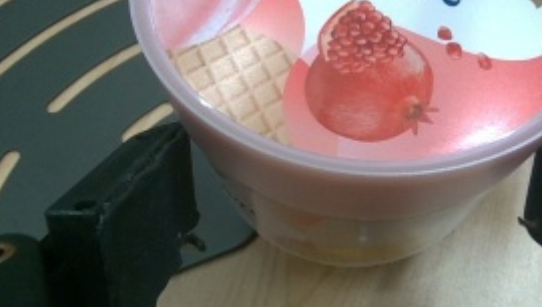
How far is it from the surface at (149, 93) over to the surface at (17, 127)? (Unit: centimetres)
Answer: 5.8 cm
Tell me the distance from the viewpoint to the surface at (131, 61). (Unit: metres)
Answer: 0.210 m
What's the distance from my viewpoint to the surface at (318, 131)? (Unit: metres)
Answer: 0.066 m
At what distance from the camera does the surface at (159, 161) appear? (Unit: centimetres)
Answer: 8.4 cm
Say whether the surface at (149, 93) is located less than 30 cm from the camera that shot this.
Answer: yes
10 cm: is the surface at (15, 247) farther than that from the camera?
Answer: no
